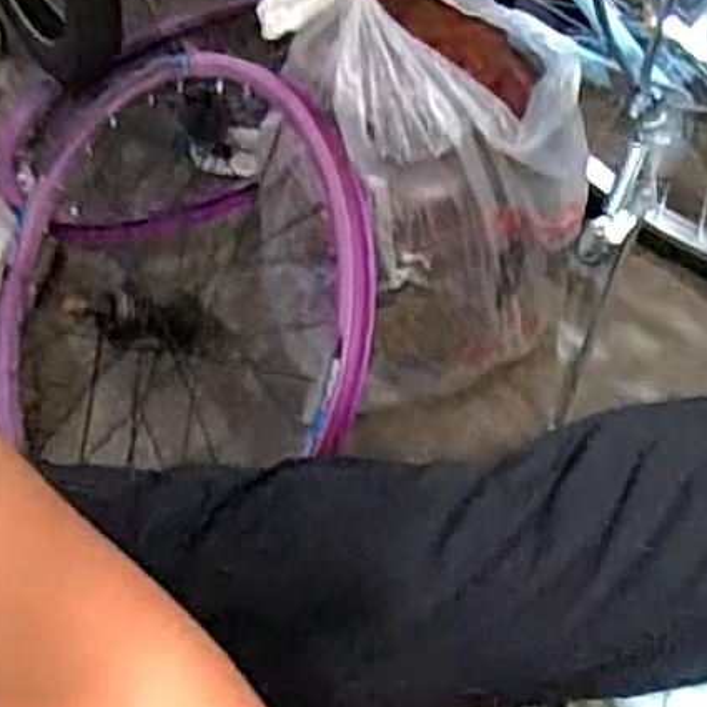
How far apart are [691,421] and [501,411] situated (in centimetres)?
39.6

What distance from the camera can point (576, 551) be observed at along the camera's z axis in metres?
0.55

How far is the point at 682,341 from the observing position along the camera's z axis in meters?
0.95

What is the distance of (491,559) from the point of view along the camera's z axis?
538 millimetres

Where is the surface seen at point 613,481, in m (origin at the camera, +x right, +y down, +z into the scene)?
(0.135, 0.066, 0.549)

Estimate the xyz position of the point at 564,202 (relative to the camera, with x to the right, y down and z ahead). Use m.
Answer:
(0.150, -0.108, 0.743)

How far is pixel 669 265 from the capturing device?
0.95 meters

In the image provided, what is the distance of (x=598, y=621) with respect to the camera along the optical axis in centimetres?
55.5

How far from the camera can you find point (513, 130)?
27.28 inches

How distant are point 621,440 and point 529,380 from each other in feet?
1.24

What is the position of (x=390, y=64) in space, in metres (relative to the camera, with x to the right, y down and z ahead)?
(0.024, -0.188, 0.684)

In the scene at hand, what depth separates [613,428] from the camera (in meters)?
0.56

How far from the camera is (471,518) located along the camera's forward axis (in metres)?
0.53

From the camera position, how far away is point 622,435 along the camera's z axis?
559 mm
